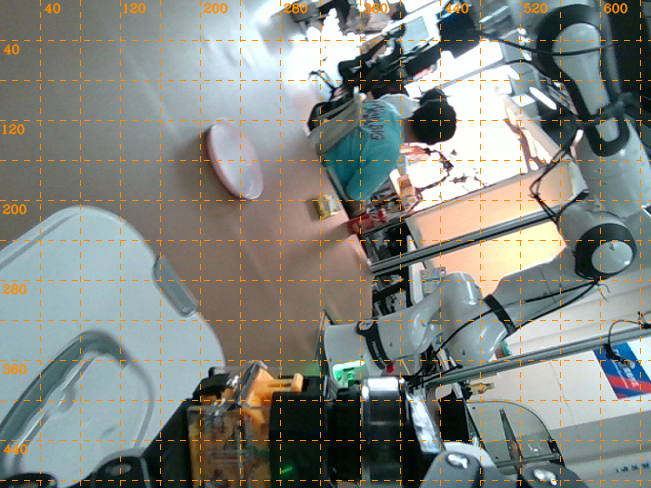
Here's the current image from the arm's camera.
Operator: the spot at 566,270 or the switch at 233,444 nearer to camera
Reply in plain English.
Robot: Pretty sure it's the switch at 233,444.
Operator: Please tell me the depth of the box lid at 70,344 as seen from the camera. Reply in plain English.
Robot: It's roughly 327 millimetres from the lens.
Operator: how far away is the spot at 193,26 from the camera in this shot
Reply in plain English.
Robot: It's about 1039 millimetres away.
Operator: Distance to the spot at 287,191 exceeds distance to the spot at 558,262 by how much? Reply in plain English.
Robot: Looks like 325 millimetres.
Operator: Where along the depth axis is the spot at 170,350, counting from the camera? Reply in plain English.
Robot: It's about 420 millimetres away.
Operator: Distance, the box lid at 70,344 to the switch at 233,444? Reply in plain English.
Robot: I get 259 millimetres.
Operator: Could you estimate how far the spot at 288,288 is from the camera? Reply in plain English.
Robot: It's about 1051 millimetres away.
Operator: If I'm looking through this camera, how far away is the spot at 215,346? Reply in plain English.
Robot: Close to 486 millimetres.
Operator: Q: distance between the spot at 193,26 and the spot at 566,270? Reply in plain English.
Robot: I'd say 983 millimetres.
